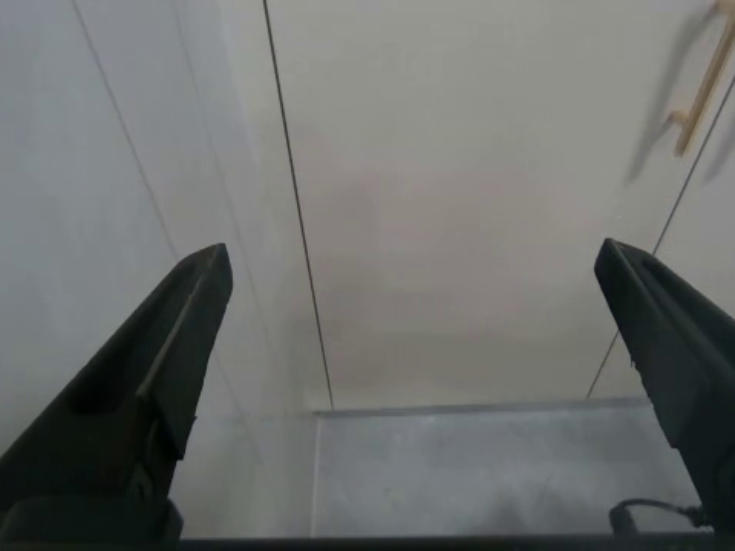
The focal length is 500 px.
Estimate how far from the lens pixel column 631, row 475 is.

It's roughly 78.6 cm from the lens.

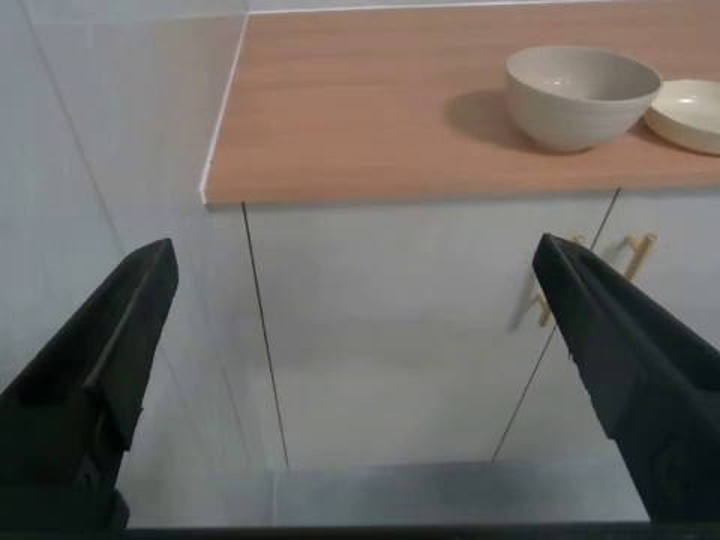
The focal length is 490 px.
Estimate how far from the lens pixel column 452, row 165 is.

It's roughly 48.2 cm from the lens.

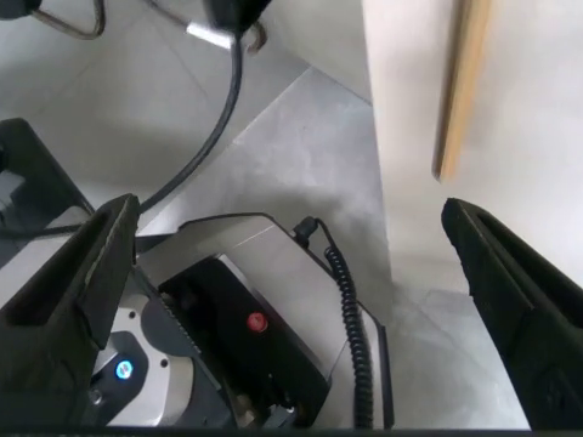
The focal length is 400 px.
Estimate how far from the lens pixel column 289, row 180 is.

It's roughly 88.9 cm from the lens.

